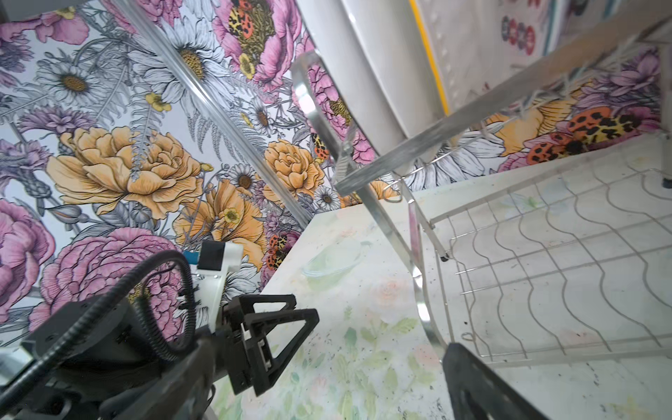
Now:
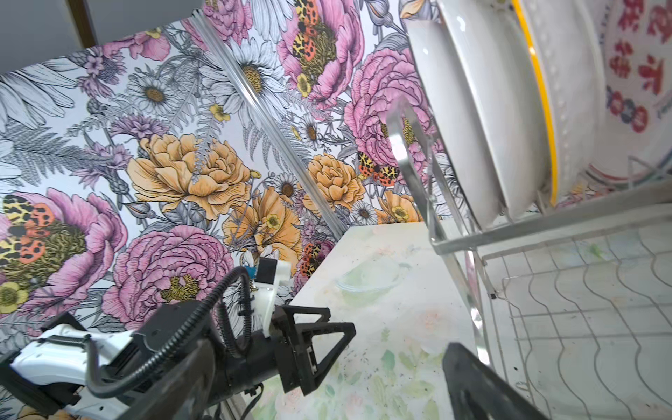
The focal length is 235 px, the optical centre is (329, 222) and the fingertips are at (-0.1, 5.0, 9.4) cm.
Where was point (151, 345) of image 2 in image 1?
[39, 353]
